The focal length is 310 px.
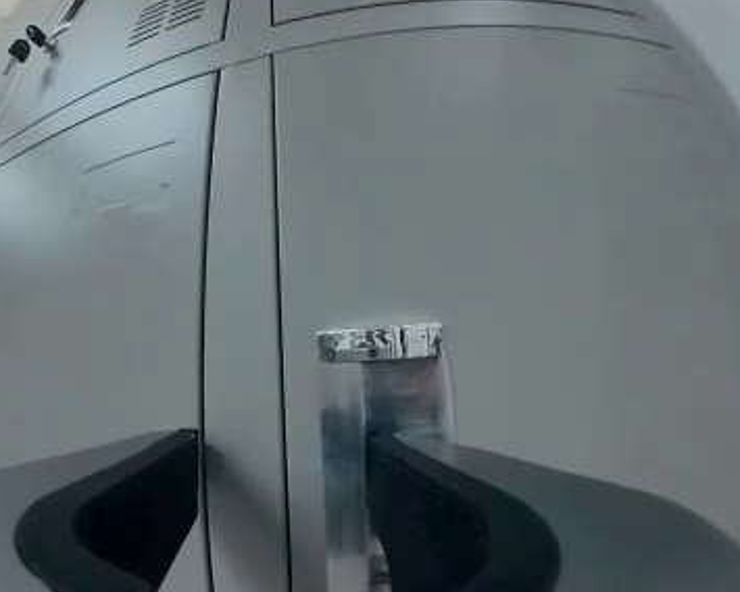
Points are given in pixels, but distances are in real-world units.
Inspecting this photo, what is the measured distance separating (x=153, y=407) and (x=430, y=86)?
0.585 ft

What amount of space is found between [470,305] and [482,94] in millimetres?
94

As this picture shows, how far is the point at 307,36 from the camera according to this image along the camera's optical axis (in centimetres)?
13.6

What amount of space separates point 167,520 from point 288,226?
10.3 cm

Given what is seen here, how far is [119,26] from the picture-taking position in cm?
15.3

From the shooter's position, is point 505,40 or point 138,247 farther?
point 505,40

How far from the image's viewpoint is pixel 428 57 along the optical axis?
5.15 inches

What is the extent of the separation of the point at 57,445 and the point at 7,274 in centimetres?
11.3

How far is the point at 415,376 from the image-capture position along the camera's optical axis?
11.4 centimetres

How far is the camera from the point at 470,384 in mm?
102

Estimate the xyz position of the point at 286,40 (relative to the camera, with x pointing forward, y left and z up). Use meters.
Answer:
(0.136, 0.038, 0.138)

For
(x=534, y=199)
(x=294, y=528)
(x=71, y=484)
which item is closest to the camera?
(x=71, y=484)

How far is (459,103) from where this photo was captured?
0.409 feet

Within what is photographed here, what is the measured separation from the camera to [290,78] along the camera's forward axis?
0.424 feet

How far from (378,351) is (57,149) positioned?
0.756 ft

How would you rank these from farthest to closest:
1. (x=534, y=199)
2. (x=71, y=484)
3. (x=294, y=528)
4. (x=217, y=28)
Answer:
(x=217, y=28), (x=534, y=199), (x=294, y=528), (x=71, y=484)

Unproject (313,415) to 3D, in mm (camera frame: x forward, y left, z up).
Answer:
(100, 17, -40)

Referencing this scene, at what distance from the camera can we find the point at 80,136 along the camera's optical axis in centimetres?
12.7

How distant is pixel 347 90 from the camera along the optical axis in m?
0.127

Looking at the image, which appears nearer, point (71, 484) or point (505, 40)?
point (71, 484)

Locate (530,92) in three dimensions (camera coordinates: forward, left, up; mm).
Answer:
(126, -77, 89)

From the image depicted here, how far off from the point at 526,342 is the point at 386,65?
13.1cm

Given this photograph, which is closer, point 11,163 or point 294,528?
point 294,528
